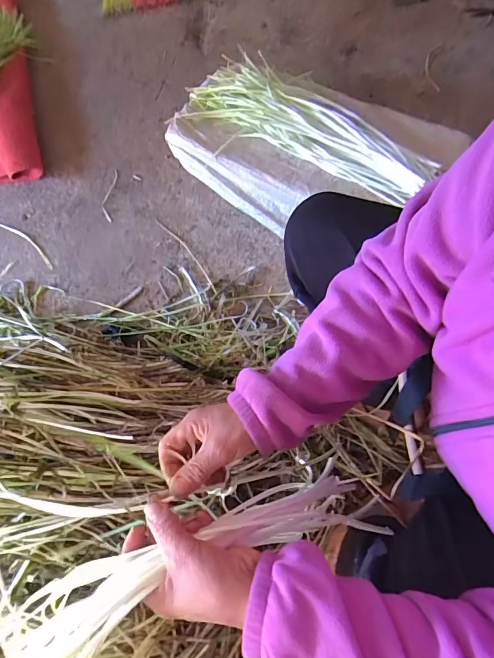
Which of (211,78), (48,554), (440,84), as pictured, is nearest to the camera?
(48,554)

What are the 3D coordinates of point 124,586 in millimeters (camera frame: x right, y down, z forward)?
(-94, 198, 310)

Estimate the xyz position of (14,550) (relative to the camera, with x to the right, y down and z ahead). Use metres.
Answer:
(-0.270, 0.257, 0.469)

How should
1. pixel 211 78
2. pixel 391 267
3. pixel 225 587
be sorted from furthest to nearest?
pixel 211 78, pixel 391 267, pixel 225 587

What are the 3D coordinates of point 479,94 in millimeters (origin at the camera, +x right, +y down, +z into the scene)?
(658, -666, 1096)

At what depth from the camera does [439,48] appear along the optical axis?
1.12 m

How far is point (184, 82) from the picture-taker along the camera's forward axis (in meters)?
1.22

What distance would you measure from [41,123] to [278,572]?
1.45 metres

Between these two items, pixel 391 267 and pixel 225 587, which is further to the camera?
pixel 391 267

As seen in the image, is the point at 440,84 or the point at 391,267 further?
the point at 440,84

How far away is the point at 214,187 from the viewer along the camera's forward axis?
39.19 inches

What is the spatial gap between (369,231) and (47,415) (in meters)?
0.47

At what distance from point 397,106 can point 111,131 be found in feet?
2.74

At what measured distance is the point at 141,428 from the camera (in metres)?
0.53

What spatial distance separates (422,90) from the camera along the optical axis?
1100 millimetres

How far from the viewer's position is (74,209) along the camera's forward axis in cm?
105.9

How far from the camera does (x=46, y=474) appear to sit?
47.1 centimetres

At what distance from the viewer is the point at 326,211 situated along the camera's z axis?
52.1 cm

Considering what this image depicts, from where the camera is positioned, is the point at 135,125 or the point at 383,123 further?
the point at 135,125

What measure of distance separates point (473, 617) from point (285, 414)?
183 millimetres

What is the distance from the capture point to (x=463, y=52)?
1.14 m

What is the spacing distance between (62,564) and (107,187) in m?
0.91

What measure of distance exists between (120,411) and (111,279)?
0.52 m
